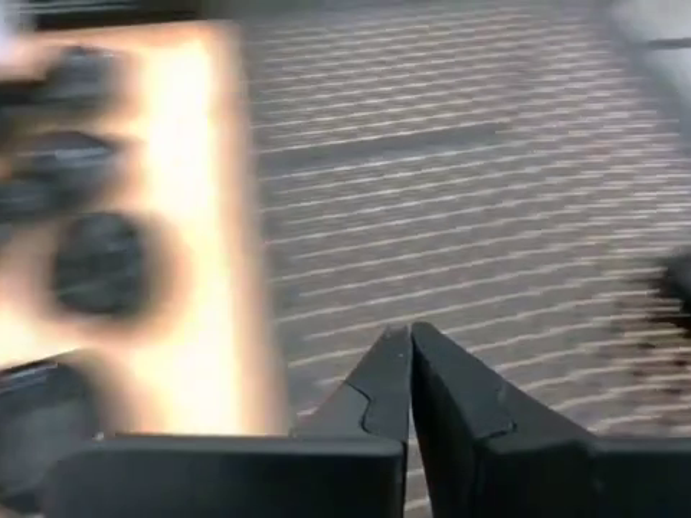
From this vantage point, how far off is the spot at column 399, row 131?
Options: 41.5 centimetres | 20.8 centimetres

41.5 centimetres

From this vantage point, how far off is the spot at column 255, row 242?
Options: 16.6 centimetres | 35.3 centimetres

35.3 centimetres

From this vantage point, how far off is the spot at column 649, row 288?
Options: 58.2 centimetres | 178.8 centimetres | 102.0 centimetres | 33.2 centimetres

33.2 centimetres

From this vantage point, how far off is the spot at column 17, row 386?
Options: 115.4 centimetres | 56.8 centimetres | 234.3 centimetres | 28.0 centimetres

28.0 centimetres

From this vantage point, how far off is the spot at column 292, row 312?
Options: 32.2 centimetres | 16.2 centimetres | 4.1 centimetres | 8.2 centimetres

32.2 centimetres

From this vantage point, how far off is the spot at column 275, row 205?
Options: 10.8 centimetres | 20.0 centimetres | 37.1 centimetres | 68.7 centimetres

37.1 centimetres

